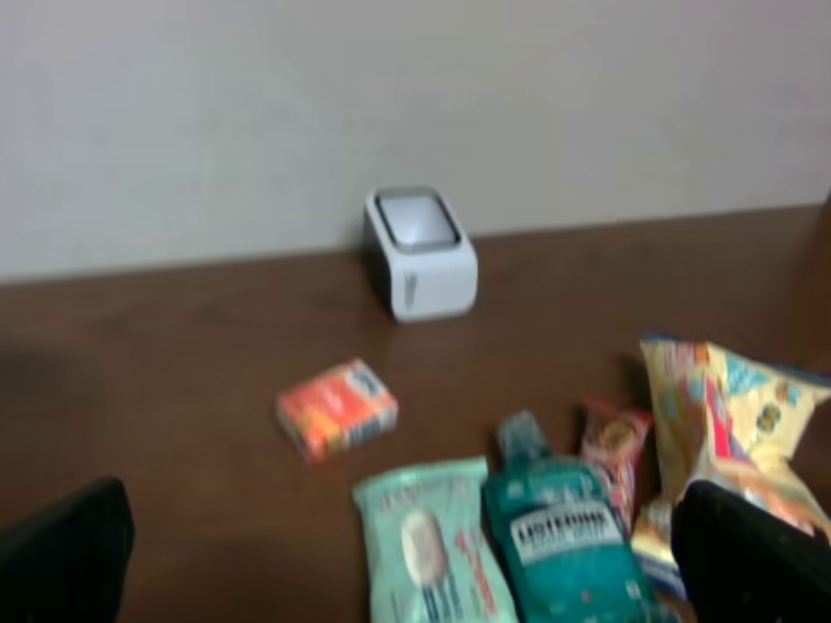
Facing the camera, which way do I nudge the teal plastic Listerine mouthwash bottle seen at 577,578 so it gets nearer the green wipes pack seen at 438,585, my right or left?
Answer: right
If this image had been mistakenly mirrored left-to-right, on which side of the teal plastic Listerine mouthwash bottle seen at 577,578 would the green wipes pack seen at 438,585 appear, left or right?
Answer: right
